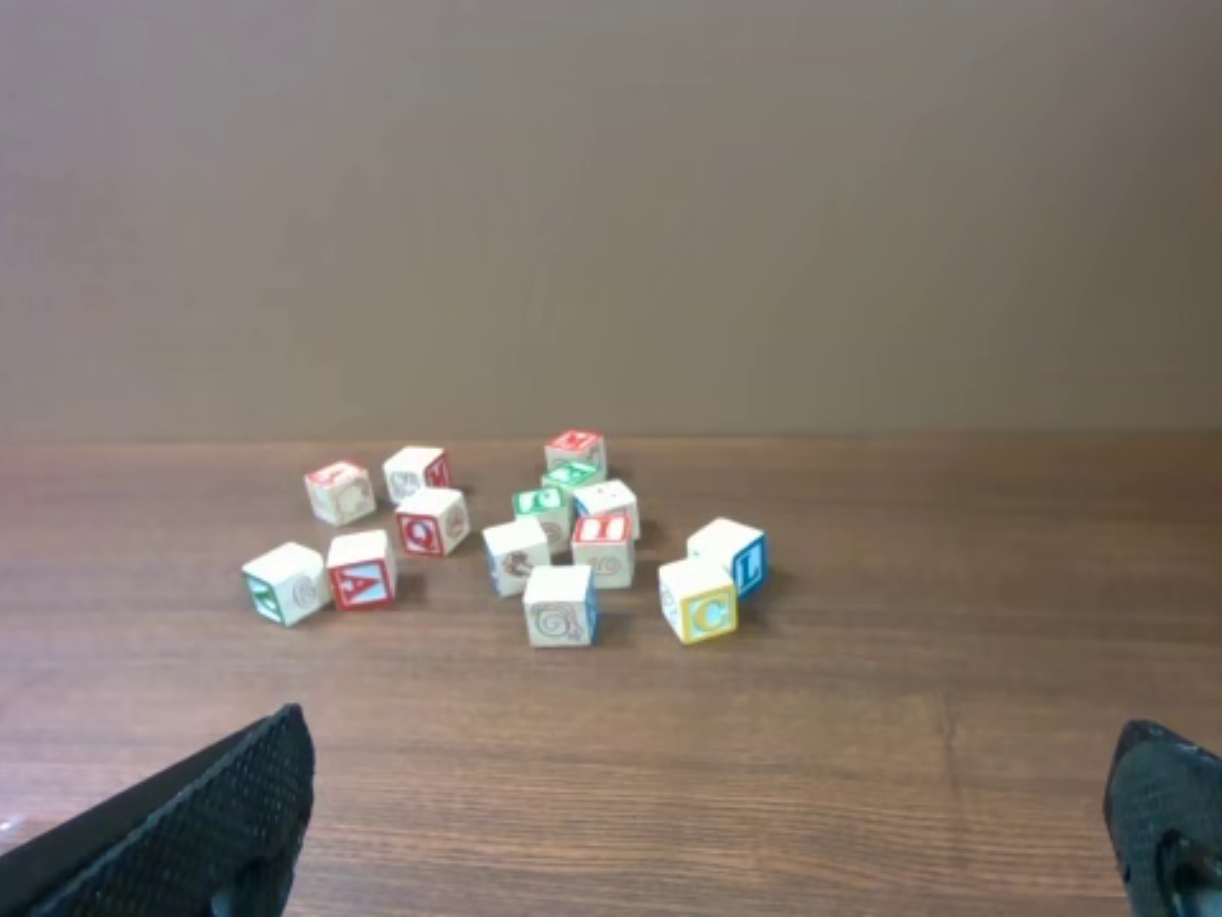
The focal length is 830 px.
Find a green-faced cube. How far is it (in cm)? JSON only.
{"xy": [540, 505], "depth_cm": 48.5}
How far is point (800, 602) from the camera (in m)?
0.436
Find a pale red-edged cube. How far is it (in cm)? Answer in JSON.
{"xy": [431, 513], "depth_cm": 48.7}
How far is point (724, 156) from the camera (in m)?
0.554
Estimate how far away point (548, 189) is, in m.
0.572
